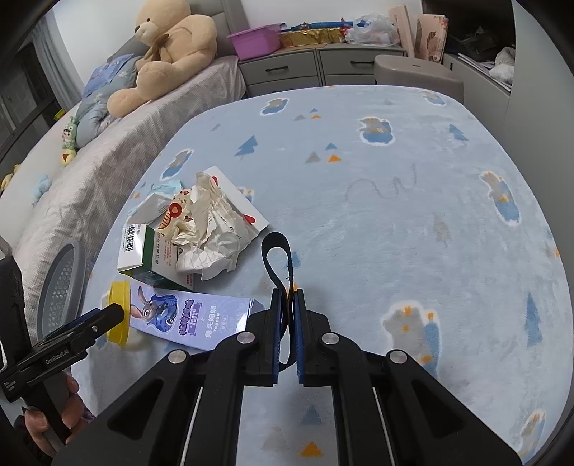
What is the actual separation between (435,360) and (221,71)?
4.280 feet

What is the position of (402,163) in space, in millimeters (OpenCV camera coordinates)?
(142, -94, 233)

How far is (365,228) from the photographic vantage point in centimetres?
19.7

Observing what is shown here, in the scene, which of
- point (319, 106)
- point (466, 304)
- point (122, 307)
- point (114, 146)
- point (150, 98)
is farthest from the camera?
point (150, 98)

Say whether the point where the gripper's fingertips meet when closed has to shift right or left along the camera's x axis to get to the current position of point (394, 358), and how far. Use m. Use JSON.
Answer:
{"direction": "right", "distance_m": 0.035}

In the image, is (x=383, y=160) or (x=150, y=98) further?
(x=150, y=98)

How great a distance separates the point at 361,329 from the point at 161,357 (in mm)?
186

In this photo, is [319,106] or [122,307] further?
[319,106]

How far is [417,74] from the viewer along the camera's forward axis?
0.393 m

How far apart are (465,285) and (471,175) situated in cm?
15.9

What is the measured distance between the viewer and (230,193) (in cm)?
20.7

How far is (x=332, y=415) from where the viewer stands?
11.8cm

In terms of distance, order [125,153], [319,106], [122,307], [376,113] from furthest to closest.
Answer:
1. [125,153]
2. [319,106]
3. [376,113]
4. [122,307]

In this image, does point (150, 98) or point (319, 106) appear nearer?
point (319, 106)

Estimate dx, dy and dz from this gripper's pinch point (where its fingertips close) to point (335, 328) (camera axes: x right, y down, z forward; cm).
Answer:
(3.5, 3.1, 2.6)

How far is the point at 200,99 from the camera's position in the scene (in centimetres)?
78.6

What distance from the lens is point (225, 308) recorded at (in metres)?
0.149

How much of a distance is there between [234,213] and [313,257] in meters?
0.080

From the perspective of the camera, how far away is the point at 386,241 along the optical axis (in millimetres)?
185

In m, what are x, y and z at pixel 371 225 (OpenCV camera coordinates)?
(0.079, -0.014, 0.197)

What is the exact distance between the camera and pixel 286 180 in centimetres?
25.6

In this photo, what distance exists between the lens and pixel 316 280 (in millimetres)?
181

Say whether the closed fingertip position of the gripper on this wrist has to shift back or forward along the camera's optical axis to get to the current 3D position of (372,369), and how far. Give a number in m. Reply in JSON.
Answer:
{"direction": "back", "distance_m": 0.066}

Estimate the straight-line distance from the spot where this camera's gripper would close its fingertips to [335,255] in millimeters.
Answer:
77

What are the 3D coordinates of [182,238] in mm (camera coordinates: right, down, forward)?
(-94, -2, 183)

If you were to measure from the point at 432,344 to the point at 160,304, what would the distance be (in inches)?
8.84

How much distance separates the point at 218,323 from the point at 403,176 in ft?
0.789
